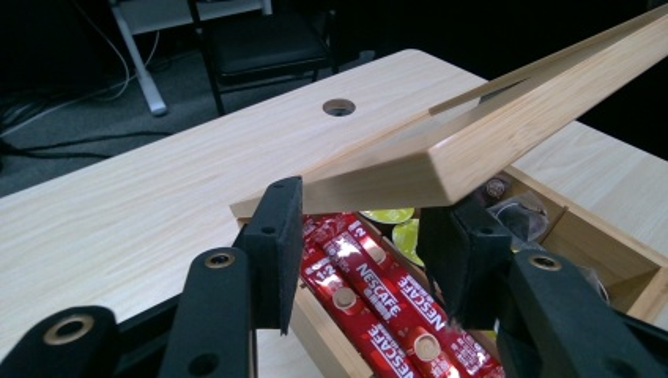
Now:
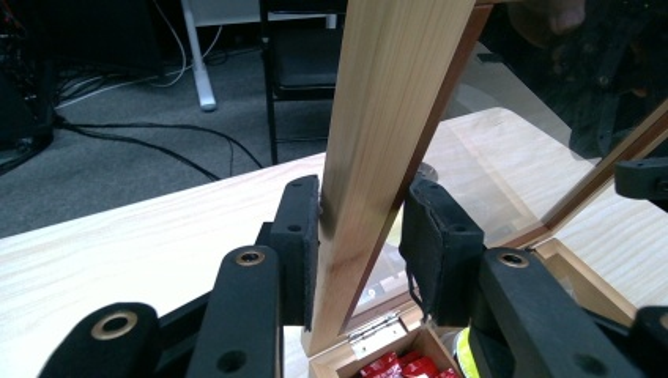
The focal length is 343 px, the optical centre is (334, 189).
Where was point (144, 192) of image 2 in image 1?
hidden
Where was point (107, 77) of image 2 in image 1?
[50, 99]
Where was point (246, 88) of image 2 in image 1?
[195, 89]
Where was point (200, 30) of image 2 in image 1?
[138, 38]
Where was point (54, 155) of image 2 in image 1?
[6, 181]
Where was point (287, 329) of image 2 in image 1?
[232, 231]
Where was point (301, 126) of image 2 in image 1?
hidden
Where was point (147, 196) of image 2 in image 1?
hidden
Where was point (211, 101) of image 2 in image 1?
[161, 106]
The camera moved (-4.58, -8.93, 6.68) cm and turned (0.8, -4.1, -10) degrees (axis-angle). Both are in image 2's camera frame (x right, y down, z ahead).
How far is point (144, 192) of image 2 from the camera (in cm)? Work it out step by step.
Match in image 1: hidden, so can't triangulate
Depth ~ 125.3 cm
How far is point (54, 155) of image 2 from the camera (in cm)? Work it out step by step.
Match in image 1: (6, 181)
Lens distortion: small
With the camera's turn undone = (6, 181) rotated by (-0.8, 4.1, 10) degrees = (56, 135)
Shift in y = 135 - 155 = -20 px
Pixels from centre = 135 - 189 = -54 px
Depth = (focal length * move down - pixels from centre * move ahead) / shift = (343 * (-8.93) - (-54) * 6.68) / (-20) = (-3062.99 - (-360.72)) / (-20) = -2702.27 / (-20) = 135.1 cm
